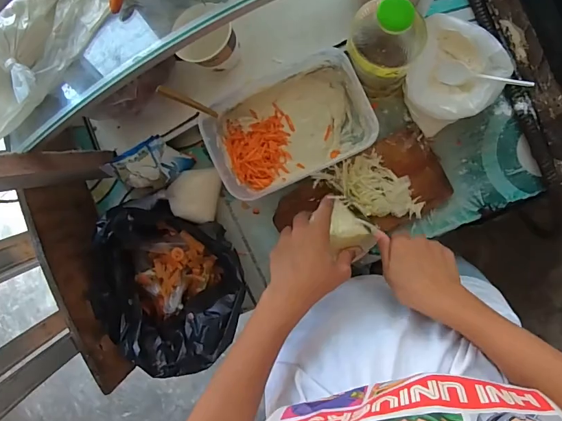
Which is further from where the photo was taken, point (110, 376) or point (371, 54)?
point (110, 376)

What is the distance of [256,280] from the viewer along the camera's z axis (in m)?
0.589

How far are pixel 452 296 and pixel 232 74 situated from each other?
39.0 centimetres

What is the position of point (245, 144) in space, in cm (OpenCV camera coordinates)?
(-4.8, -8.7, 55.3)

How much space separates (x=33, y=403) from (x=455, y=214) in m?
2.039

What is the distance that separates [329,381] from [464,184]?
326mm

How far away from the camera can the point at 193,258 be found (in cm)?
58.8

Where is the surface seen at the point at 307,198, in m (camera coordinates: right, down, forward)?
(0.037, -0.016, 0.580)

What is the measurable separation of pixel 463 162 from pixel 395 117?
0.368 feet

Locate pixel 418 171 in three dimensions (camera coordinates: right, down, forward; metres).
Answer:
(0.179, -0.053, 0.536)

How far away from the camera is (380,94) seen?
522 millimetres

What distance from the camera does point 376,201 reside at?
538mm

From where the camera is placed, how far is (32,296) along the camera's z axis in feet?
5.010

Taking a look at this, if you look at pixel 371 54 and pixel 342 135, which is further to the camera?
pixel 342 135

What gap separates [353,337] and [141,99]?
39.5cm

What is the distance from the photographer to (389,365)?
0.378 metres

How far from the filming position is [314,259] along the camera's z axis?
17.77 inches

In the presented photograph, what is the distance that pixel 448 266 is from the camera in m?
0.431

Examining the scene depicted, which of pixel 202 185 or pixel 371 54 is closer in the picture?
pixel 371 54

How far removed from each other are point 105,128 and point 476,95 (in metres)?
0.505

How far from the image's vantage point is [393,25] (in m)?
0.320
